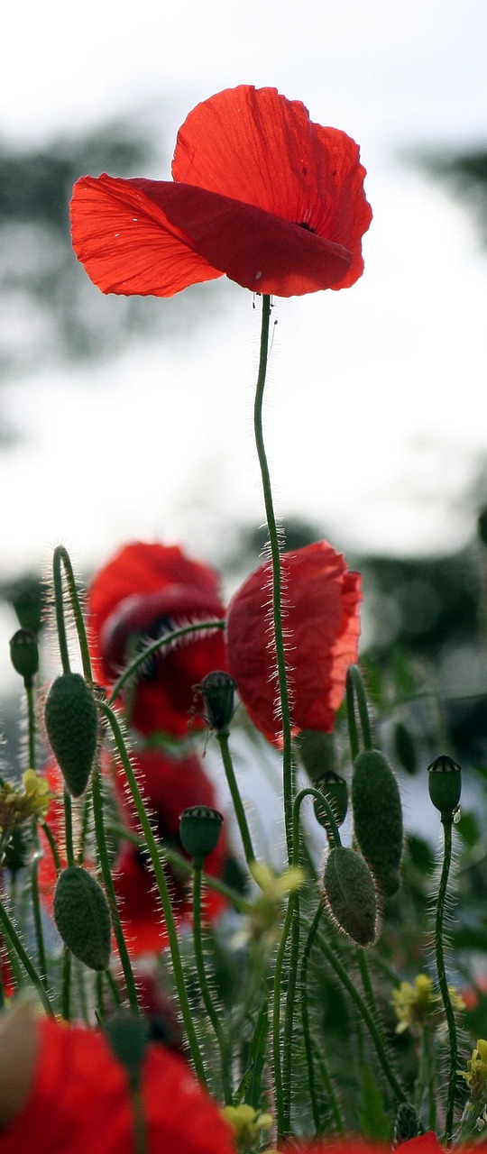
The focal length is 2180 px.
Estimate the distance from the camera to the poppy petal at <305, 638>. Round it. Around 49cm.
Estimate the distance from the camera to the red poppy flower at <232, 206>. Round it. Around 43cm.
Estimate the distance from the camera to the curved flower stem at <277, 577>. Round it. Around 42cm.
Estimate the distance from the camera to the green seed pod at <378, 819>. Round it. Around 43cm.
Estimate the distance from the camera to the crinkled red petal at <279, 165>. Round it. Around 44cm.
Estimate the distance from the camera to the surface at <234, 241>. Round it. Around 43cm.
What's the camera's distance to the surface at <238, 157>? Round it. Around 45cm.
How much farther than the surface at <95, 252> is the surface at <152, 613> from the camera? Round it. Around 12cm.
